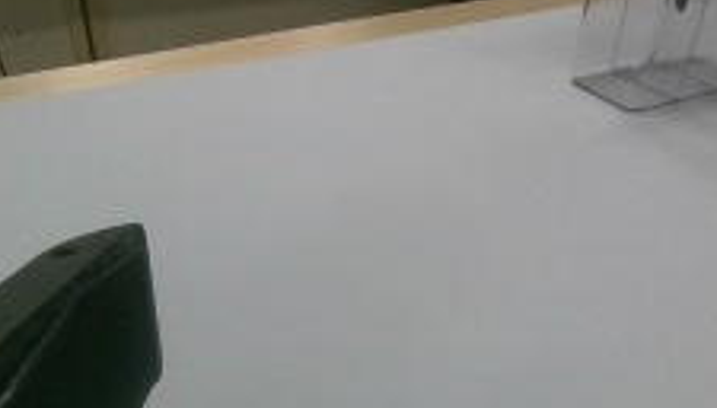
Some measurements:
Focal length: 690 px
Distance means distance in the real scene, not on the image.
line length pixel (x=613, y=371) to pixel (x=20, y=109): 33.4 centimeters
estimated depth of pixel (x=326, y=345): 24.4 centimeters
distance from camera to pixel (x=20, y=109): 39.3 centimeters
